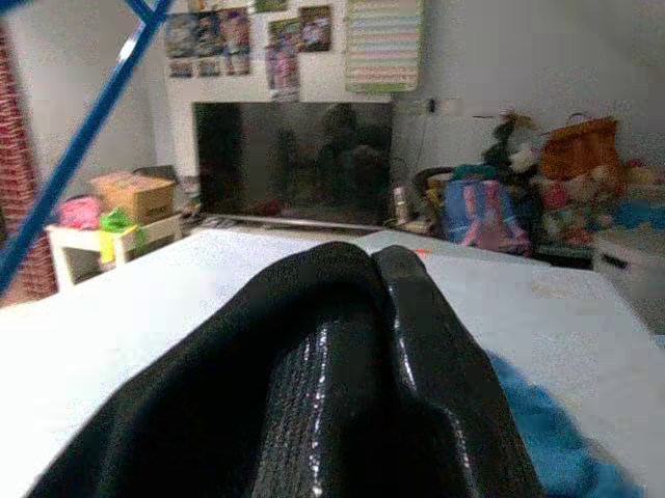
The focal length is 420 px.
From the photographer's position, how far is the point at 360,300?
0.068 meters

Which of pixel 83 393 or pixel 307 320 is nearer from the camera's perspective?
pixel 307 320

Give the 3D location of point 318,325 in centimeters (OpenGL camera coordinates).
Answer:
(-0.2, -1.2, -6.3)

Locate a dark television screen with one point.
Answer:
(290, 157)

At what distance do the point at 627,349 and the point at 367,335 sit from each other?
1.726 ft

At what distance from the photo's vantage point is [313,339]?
0.062 meters

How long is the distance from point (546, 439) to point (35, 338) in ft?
1.694

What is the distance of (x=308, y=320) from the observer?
6.4cm

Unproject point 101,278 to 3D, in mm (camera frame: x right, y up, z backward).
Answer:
(-357, -52, -650)

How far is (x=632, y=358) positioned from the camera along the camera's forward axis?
1.467ft

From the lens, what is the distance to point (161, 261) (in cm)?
73.0

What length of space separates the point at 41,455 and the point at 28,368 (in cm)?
13.9

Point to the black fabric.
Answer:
[240,415]

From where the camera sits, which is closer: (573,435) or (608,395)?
(573,435)

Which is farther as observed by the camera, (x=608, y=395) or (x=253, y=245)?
(x=253, y=245)

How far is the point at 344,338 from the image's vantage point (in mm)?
61

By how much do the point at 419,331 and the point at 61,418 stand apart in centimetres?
39.6

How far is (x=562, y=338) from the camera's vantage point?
1.580 ft

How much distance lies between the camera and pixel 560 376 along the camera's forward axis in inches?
16.21
